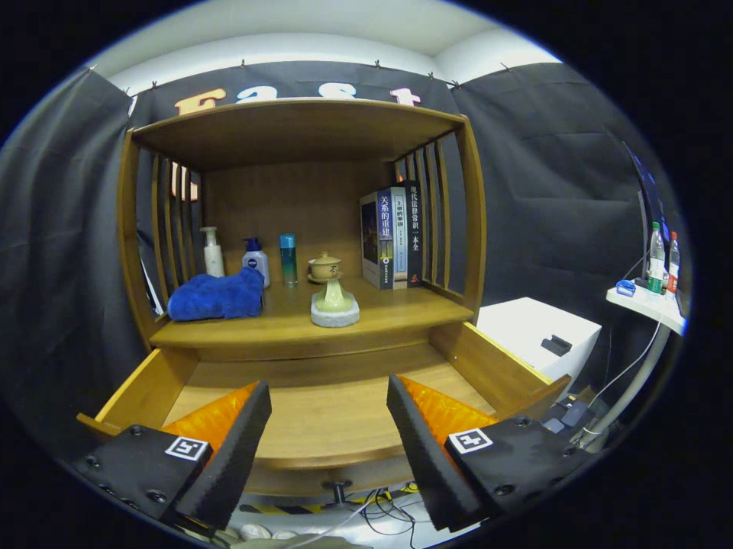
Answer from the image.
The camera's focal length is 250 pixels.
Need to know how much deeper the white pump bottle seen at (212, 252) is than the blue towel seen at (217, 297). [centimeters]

Approximately 16.9 centimeters.

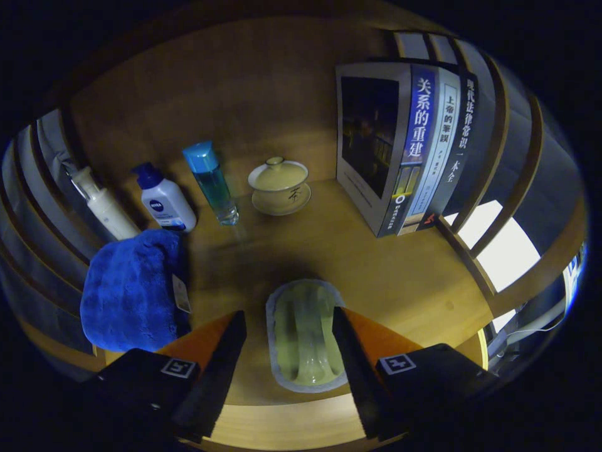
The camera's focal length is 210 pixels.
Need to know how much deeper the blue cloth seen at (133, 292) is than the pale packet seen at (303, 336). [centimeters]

Approximately 2.1 centimeters.

